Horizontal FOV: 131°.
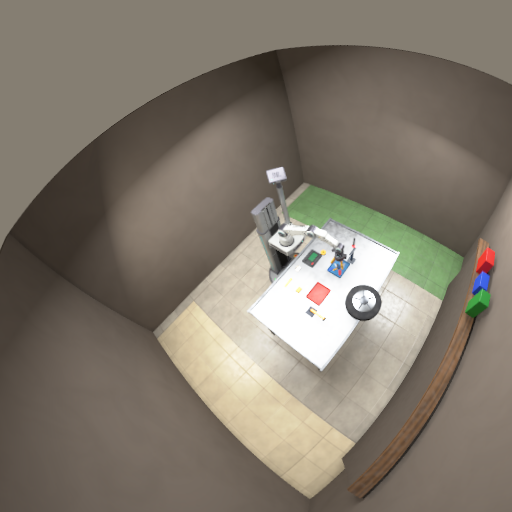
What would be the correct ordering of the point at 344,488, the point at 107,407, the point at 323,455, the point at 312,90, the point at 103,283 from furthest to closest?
the point at 312,90 → the point at 103,283 → the point at 323,455 → the point at 344,488 → the point at 107,407

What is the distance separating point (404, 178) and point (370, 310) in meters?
1.930

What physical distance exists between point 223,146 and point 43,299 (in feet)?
8.088

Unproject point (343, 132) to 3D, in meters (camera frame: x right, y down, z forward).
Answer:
(1.192, -1.683, 2.572)

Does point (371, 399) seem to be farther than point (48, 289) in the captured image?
Yes

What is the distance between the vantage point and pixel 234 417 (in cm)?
210.0

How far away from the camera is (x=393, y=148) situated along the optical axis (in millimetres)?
2190

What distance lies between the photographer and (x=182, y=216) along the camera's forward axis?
2554 millimetres

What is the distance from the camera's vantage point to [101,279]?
2.095 metres

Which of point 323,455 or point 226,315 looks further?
point 226,315

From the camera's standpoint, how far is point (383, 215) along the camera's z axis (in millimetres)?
3114

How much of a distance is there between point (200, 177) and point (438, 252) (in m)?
3.403

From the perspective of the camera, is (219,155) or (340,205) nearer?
(219,155)

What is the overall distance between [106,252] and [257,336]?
200.7 cm

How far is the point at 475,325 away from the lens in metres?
1.110

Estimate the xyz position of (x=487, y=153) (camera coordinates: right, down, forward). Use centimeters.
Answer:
(237.6, -105.2, 122.4)

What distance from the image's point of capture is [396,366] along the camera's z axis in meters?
1.941

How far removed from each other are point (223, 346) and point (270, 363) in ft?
2.116

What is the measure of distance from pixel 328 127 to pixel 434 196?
172.6 centimetres

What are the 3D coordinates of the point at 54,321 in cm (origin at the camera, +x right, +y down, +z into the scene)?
(-151.3, 49.2, 114.8)

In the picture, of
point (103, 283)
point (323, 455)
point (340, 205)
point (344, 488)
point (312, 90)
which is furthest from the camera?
point (340, 205)

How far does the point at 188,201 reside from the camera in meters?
2.514

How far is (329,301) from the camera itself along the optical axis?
1853 millimetres
